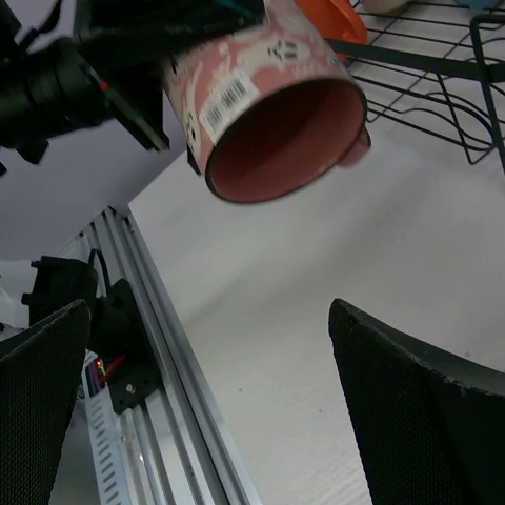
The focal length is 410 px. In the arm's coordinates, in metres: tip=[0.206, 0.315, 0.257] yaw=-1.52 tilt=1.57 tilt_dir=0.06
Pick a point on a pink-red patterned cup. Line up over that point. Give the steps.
Pink-red patterned cup: pixel (277, 74)
Going straight down, the gripper lands at: (390, 456)
Gap right in the picture: about 0.048 m, ignoring height (the point only appears left of the landing spot because of the viewpoint)
Gap up in the picture: about 0.086 m
Picture right, in the arm's axes = (cos(yaw), sin(yaw)) = (cos(-1.52), sin(-1.52)) = (0.051, -0.999)
Picture up, in the arm's axes = (-sin(yaw), cos(yaw)) = (0.999, 0.051)
Move = gap right * picture right + gap up * picture up = 0.048 * (0.051, -0.999) + 0.086 * (0.999, 0.051) = (0.088, -0.044) m
Goal = tip + move = (0.206, 0.315) + (0.088, -0.044) = (0.294, 0.271) m
Length of the move = sqrt(0.088^2 + (-0.044)^2) = 0.098 m
Lined up to begin with (within 0.02 m)? 0.098 >= 0.02, so no
